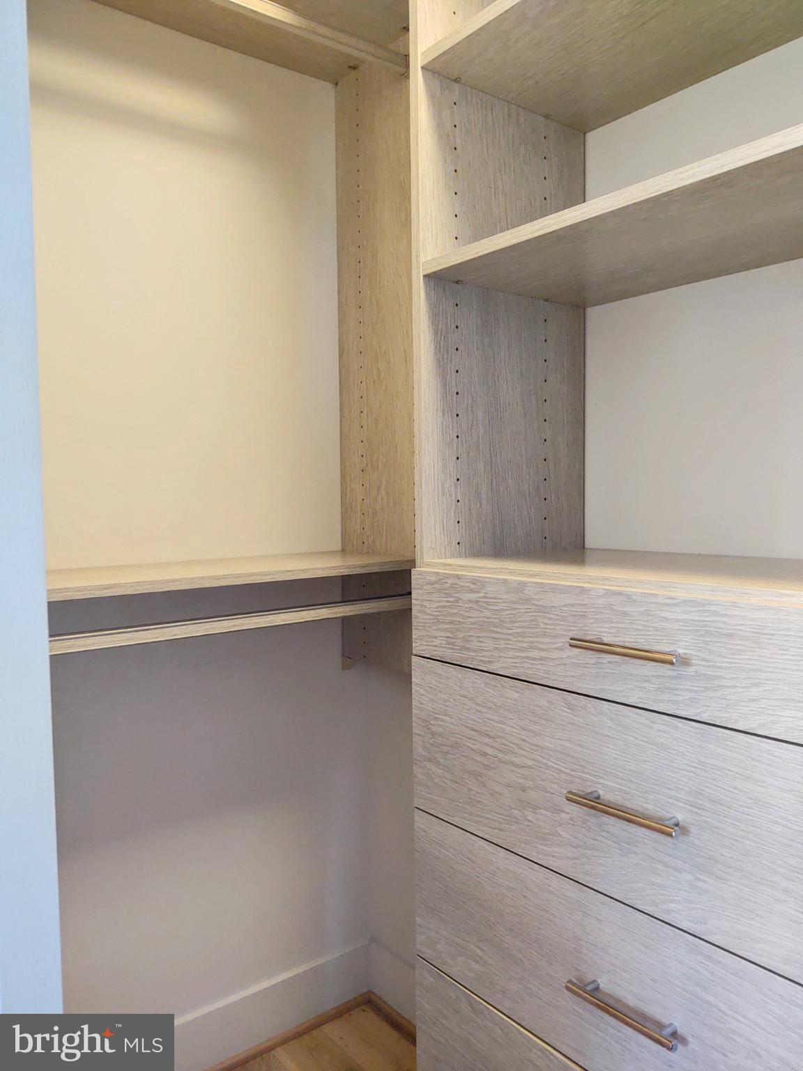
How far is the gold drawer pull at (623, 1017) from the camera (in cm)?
91.4
